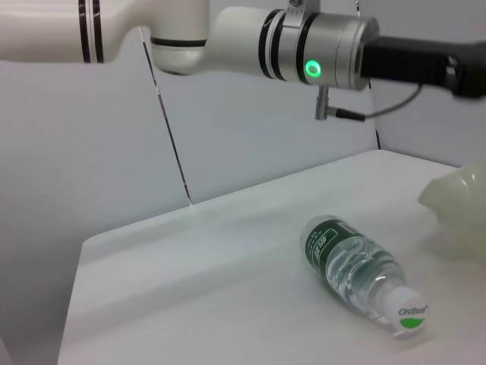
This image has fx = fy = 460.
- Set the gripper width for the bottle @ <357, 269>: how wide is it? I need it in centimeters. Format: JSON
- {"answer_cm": 6.1}
